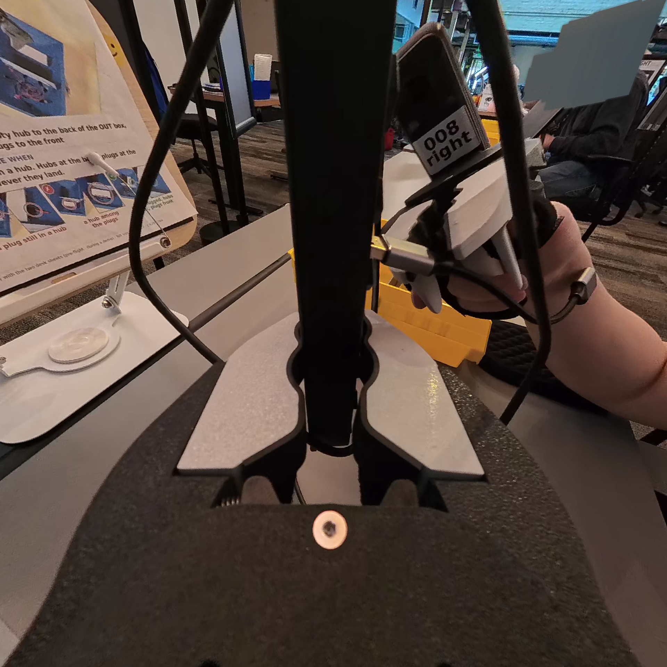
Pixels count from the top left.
Prompt: Please report the distance between the lens and the point at (561, 172). Answer in centimetres. Digits only.
Response: 161.7

Prompt: Please identify which of the long black USB hub at (334, 173) and the propped instruction sheet at (72, 151) is nearest the camera.
Response: long black USB hub

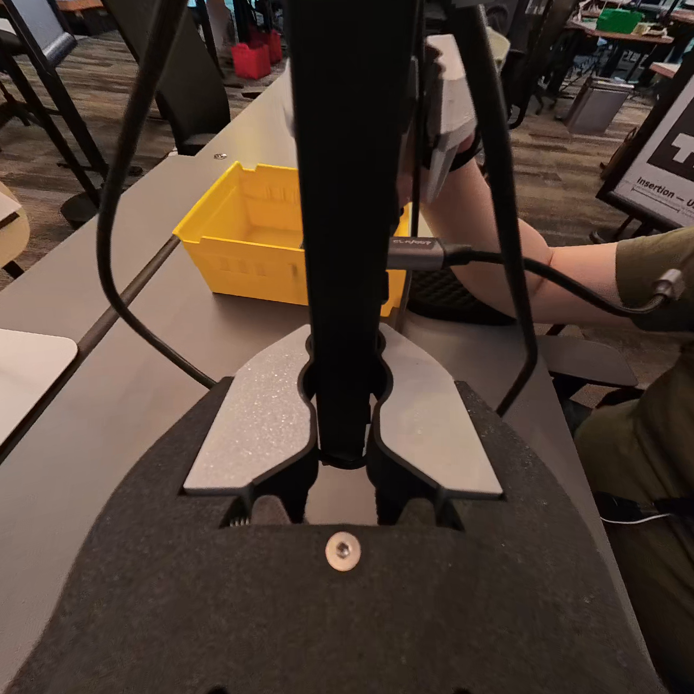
Prompt: Please report the distance between the lens and the grey USB plug at (415, 255). Answer in centimetres. Digits only.
Response: 10.2

Prompt: Please identify which of the grey table at (163, 312) and the point at (420, 360) is nearest the camera.
Response: point at (420, 360)

